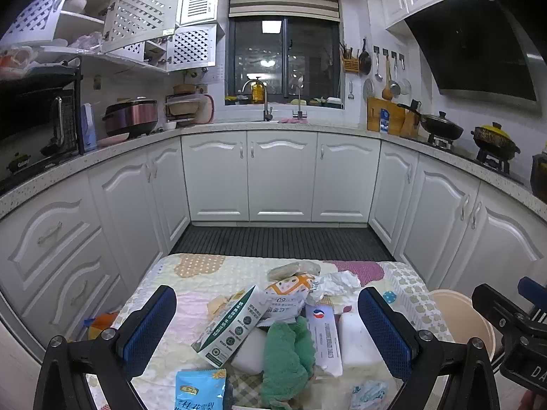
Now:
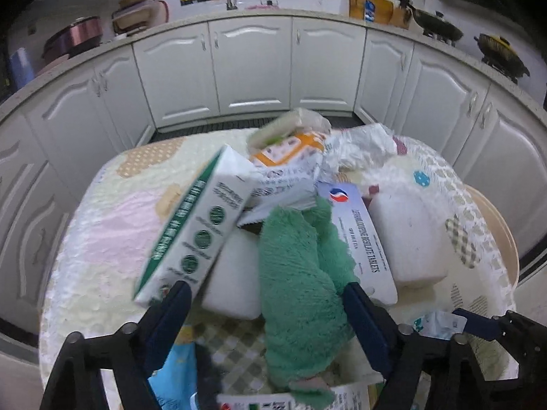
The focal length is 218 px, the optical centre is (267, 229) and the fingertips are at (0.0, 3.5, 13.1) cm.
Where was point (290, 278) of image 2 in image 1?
[276, 352]
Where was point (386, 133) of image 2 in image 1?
[352, 275]
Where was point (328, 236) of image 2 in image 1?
[302, 336]
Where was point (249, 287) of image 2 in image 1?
[258, 357]
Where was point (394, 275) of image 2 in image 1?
[343, 360]
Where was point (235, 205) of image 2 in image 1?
[257, 316]
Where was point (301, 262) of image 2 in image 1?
[283, 345]
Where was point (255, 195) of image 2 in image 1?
[268, 311]
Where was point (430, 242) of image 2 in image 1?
[372, 343]
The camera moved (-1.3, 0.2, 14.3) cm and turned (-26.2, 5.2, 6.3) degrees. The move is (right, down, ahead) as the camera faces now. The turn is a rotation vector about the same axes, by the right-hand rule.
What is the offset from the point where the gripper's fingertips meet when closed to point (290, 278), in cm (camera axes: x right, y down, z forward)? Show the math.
Match in image 1: (276, 352)
Lens distortion: too large to triangulate
Estimated depth ≈ 11.0 cm
Right of the camera = (x − centre x) × depth / focal length = (290 − 267) × 11.0 / 218 = 1.2 cm
Down from the camera = (y − centre y) × depth / focal length = (278 − 229) × 11.0 / 218 = 2.5 cm
Offset = (right, down, depth) − fingertips = (1.2, 2.5, 11.0) − (0.0, 3.5, 13.1) = (1.2, -1.0, -2.1) cm
Between the fingers? maybe
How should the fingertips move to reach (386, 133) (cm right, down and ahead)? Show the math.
Match in image 1: (352, 275)
Lens distortion: too large to triangulate
Estimated depth ≈ 16.3 cm
Right of the camera ≈ 10.9 cm
Down from the camera ≈ -8.8 cm
Offset = (right, down, depth) − fingertips = (10.9, -8.8, 16.3) − (0.0, 3.5, 13.1) = (10.9, -12.3, 3.2) cm
Between the fingers? no
